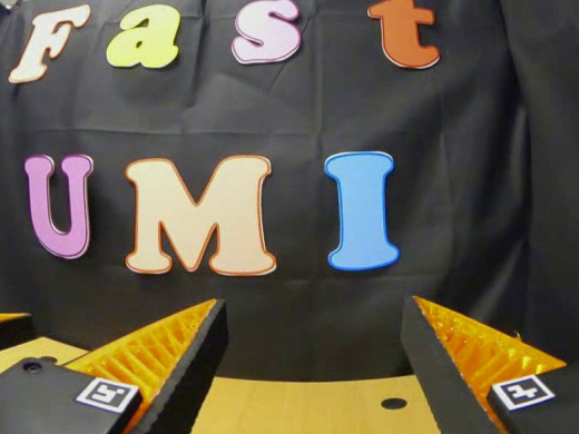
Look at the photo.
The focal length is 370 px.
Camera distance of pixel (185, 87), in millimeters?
Roughly 938 millimeters from the viewpoint.
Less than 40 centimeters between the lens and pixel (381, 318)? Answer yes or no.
No.
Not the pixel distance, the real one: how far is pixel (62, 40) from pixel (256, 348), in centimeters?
Estimated: 130 centimeters.
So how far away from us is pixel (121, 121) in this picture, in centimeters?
It's 91 centimeters away.
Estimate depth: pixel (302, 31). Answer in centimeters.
About 95 centimeters from the camera.
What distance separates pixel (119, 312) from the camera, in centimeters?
89 centimeters from the camera.
